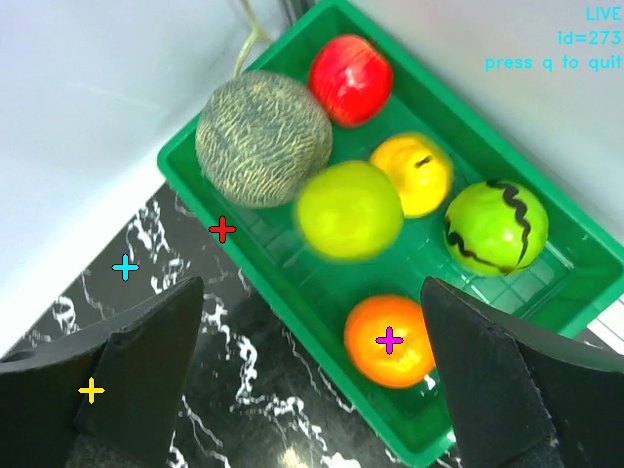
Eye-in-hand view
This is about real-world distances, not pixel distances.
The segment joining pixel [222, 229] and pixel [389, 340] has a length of 7.0 inches.
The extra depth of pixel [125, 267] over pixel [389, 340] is 4.7 inches.
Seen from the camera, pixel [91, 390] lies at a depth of 3.0 inches.
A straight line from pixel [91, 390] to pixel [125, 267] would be 15.6 inches long.
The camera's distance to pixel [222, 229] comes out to 13.9 inches.
